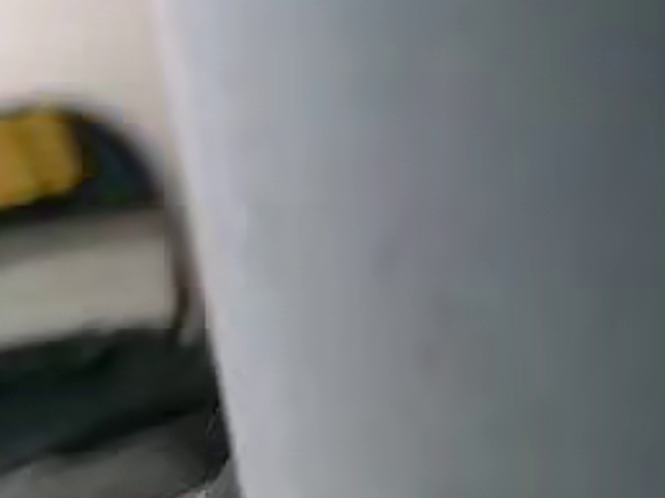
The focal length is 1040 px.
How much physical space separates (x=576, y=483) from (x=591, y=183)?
0.016m

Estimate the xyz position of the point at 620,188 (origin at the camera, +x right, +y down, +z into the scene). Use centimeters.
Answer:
(1.4, -0.3, 5.0)

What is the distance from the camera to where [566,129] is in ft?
0.165

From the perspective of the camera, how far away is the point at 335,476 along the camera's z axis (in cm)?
6.3

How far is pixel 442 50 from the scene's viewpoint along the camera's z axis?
5.1 centimetres

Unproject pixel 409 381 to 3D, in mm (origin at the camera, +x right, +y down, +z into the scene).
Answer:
(4, 7, 59)

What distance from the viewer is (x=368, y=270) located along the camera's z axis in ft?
0.189

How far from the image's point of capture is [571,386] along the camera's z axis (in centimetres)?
5.3

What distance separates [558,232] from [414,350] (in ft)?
0.038

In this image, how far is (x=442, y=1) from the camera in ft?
0.166

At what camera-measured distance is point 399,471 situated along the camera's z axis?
0.060 m

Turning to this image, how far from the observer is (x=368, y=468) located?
6.2cm

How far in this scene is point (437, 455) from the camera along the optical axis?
0.059 meters

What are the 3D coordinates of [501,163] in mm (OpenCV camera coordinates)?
(8, -4, 51)

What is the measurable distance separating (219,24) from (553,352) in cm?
2.6
